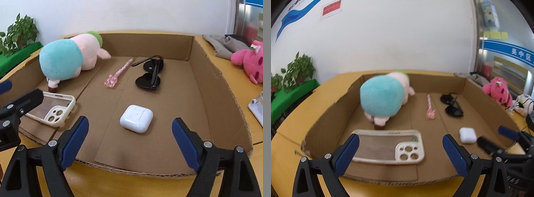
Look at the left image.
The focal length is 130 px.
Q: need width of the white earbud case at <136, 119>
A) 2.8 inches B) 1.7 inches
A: B
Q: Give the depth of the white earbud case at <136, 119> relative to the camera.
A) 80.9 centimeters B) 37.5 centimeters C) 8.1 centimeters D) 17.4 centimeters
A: D
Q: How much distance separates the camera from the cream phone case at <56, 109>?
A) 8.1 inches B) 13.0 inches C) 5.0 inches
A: A
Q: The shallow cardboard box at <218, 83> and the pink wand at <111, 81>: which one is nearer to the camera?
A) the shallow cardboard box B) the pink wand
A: A
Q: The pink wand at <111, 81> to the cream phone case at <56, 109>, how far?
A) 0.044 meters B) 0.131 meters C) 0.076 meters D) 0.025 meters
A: B
